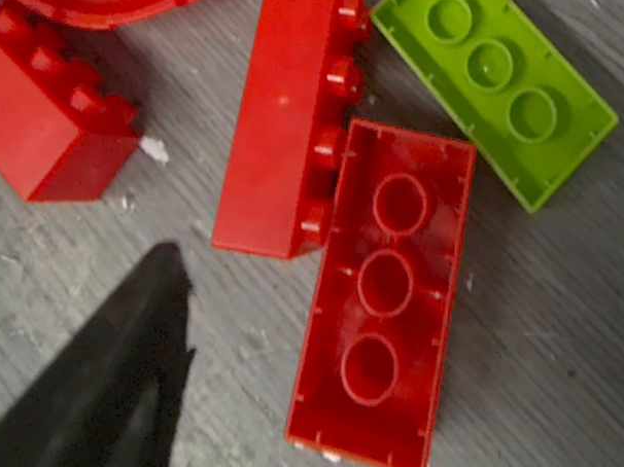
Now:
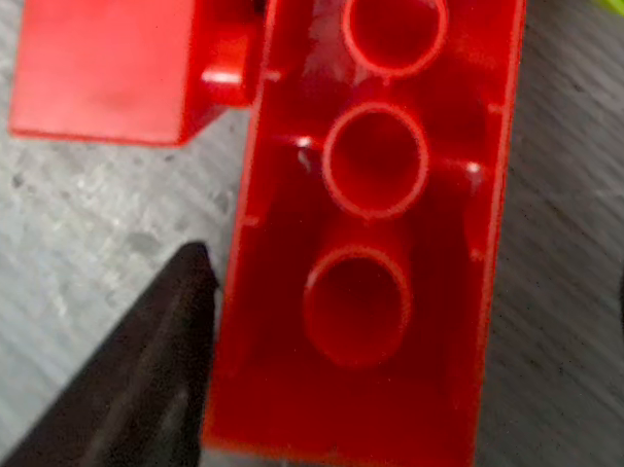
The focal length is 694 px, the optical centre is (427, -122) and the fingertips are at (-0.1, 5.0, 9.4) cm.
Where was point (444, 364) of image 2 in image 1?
[414, 409]
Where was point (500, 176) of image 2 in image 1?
[450, 301]
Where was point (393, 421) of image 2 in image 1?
[385, 440]
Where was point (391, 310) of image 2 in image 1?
[388, 373]
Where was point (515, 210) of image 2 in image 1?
[472, 337]
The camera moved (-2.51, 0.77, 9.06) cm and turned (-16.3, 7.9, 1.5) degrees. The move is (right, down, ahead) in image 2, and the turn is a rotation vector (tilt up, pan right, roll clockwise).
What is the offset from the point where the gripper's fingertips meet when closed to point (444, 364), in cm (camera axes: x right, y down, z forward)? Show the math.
Match in image 1: (414, 409)
Lens distortion: small, but non-square pixels can throw off triangulation
Depth by eye ≈ 8.7 cm
Right of the camera ≈ 0.2 cm
Down from the camera ≈ 5.7 cm
Offset = (right, down, depth) − fingertips = (0.2, 5.7, 8.7) − (-0.1, 5.0, 9.4) = (0.3, 0.7, -0.7) cm
Between the fingers? yes
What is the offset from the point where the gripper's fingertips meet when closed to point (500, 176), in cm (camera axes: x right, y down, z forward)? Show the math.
Match in image 1: (450, 301)
Lens distortion: small
Corrected for the turn = (450, 301) rotated by (16.3, -7.9, -1.5) degrees = (364, 66)
Parallax in x = 364 − 500 = -136 px
Pixels from centre = 364 − 427 = -63 px
Depth = (focal length × move right − pixels from centre × move ahead) / parallax = (694 × (-2.51) − (-63) × 9.06) / (-136) = (-1741.94 − (-570.78)) / (-136) = -1171.16 / (-136) = 8.6 cm
Right of the camera ≈ 0.9 cm
Down from the camera ≈ 3.5 cm
Offset = (right, down, depth) − fingertips = (0.9, 3.5, 8.6) − (-0.1, 5.0, 9.4) = (1.0, -1.5, -0.8) cm
Between the fingers? maybe
